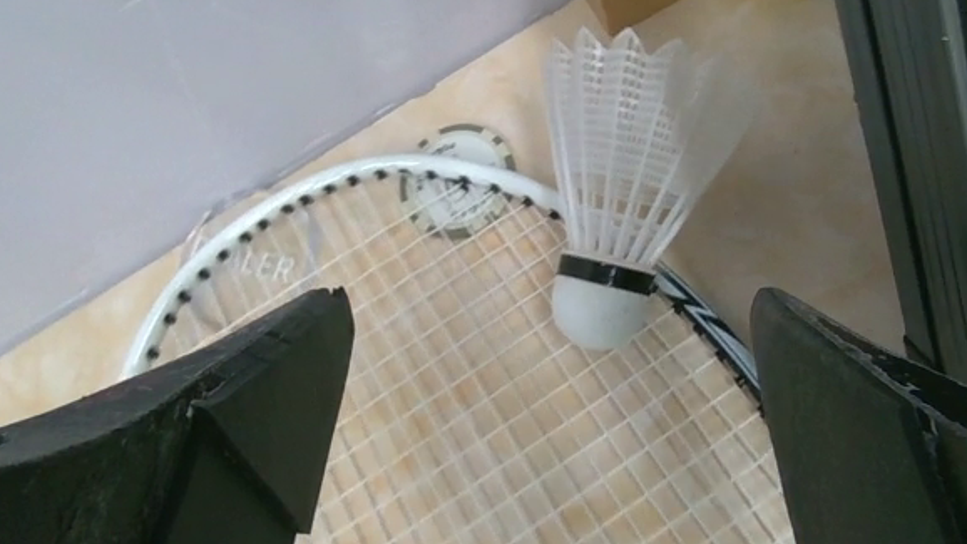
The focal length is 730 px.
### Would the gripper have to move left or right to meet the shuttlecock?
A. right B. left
A. right

